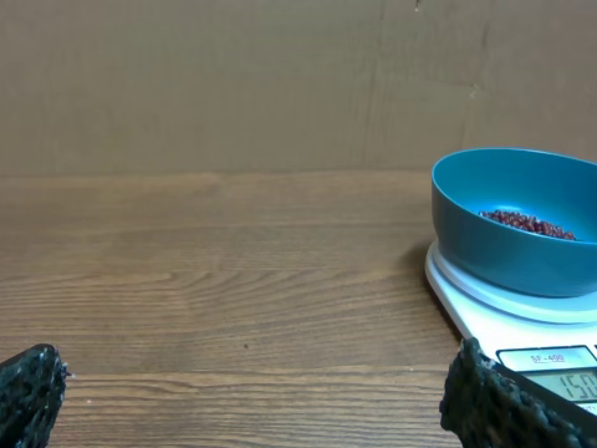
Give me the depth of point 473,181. Around 41.5 cm
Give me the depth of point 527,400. Around 7.3 cm
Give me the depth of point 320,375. Around 29.7 cm
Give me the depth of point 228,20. Around 51.7 cm
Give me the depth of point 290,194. Around 55.2 cm
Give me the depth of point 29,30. Around 49.3 cm
